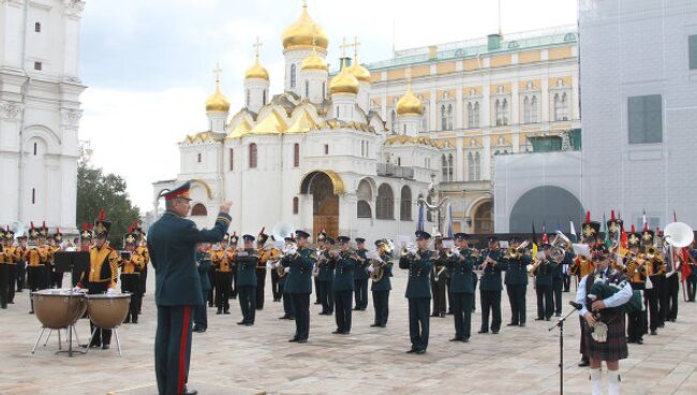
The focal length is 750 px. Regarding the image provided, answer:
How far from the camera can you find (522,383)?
354 inches

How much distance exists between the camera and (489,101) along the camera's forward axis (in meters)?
59.9

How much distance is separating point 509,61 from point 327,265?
47.2 m

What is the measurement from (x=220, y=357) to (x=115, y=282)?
2472mm

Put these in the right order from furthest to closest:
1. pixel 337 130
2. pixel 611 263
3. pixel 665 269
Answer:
pixel 337 130
pixel 665 269
pixel 611 263

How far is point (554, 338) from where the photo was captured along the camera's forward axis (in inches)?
515

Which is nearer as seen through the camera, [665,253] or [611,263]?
[611,263]

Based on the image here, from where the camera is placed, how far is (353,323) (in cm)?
1533

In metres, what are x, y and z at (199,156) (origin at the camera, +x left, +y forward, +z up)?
(10.75, 54.34, 2.99)

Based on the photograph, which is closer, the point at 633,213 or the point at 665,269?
the point at 665,269

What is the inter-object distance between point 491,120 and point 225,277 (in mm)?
45612

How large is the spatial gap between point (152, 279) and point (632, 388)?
25098 mm

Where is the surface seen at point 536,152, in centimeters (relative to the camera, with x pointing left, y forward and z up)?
(-852, 3397, 201)

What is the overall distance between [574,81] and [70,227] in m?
37.7

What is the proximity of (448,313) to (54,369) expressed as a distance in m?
10.1

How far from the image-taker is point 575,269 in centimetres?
1316

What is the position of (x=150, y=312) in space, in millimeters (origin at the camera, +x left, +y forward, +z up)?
(4452, 16891, -2594)

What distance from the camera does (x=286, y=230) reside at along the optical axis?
2042 cm

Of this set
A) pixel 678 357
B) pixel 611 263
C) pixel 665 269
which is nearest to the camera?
pixel 611 263

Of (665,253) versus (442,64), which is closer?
(665,253)

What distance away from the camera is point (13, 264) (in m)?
18.0

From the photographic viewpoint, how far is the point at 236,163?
170ft

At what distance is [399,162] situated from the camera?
55375 millimetres
